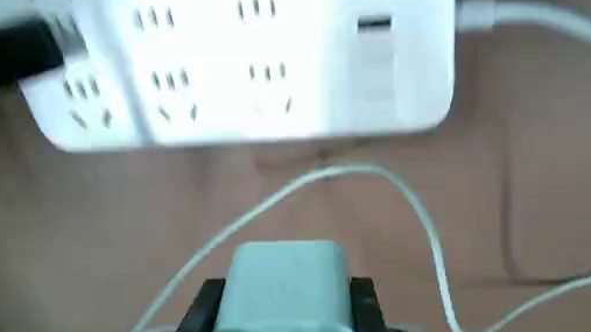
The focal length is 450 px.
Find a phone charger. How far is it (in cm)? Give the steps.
Location: (282, 317)
Edge pixels: (217, 320), (352, 317)
Apparent span = sqrt((352 - 217)^2 + (320 - 317)^2) = 135 px
Real span ≈ 3.7 cm
Distance = focal length * real span / apparent span = 450 * 3.7 / 135 = 12.3 cm
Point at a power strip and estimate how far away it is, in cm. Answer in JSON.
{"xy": [233, 21], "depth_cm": 17.2}
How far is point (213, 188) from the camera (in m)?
0.24
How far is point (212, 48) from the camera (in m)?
0.18
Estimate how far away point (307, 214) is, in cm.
24.8
